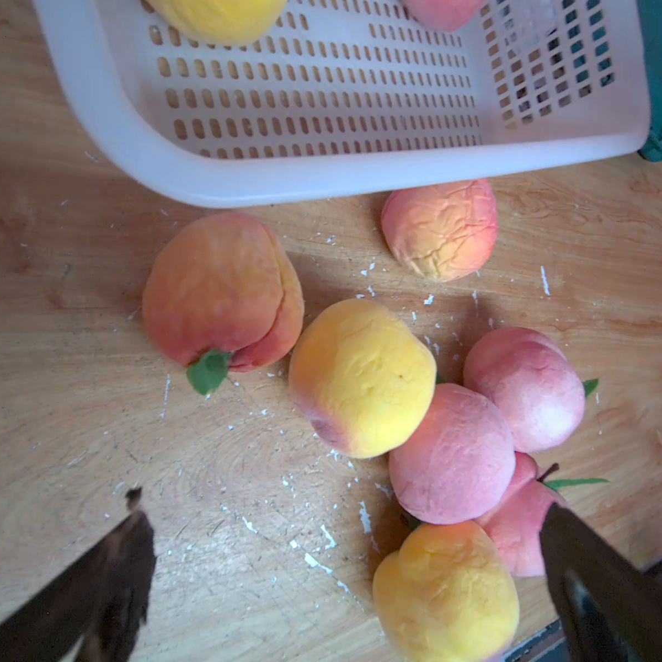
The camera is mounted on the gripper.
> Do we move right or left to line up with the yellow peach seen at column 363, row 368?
Right.
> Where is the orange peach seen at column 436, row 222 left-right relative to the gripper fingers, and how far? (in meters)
Right 0.062m.
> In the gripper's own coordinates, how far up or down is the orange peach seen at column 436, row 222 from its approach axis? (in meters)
Up 0.037m.
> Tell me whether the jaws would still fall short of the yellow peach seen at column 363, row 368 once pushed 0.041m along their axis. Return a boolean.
True
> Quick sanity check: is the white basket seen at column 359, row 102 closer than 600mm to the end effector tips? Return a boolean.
True
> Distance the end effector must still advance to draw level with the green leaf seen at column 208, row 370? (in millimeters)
77mm.
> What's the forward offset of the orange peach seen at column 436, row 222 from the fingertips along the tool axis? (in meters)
0.161m.
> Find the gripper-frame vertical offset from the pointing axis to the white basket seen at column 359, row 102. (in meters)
Up 0.098m.
